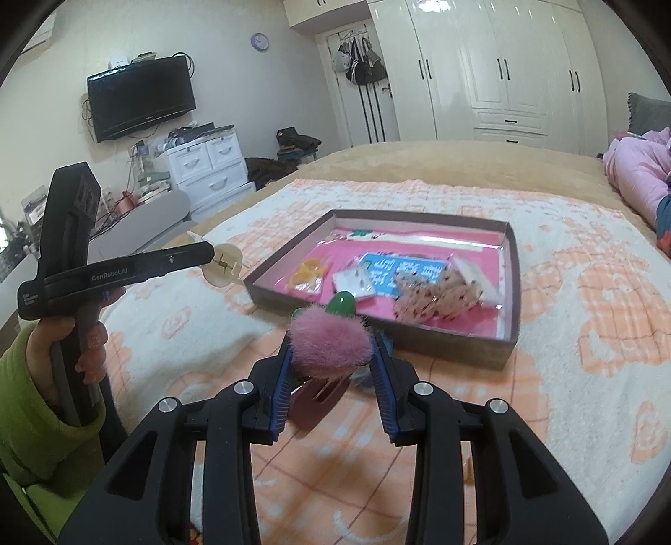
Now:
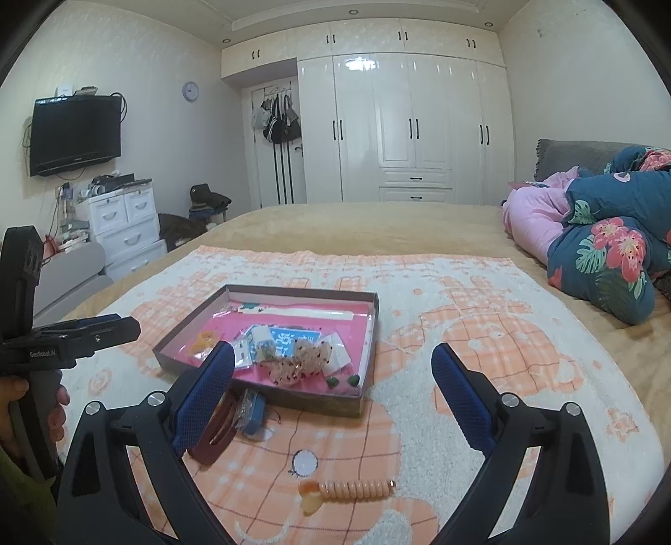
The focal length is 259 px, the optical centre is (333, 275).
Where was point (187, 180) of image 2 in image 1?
[271, 126]
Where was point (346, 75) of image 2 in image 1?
[424, 15]
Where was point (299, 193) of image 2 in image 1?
[391, 132]
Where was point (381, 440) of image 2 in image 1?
[529, 401]
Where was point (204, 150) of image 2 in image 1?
[286, 95]
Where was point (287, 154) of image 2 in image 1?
[375, 95]
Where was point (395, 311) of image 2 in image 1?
[527, 246]
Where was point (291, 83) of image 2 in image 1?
[366, 26]
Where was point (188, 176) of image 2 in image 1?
[271, 122]
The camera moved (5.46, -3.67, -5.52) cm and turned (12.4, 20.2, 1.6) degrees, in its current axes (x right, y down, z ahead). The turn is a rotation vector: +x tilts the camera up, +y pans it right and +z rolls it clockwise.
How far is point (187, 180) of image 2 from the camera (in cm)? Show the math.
In image 1: (271, 126)
Lens distortion: too large to triangulate
Depth by eye: about 214.4 cm
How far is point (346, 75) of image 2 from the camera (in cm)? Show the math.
In image 1: (424, 15)
Lens distortion: too large to triangulate
Depth by eye: about 212.2 cm
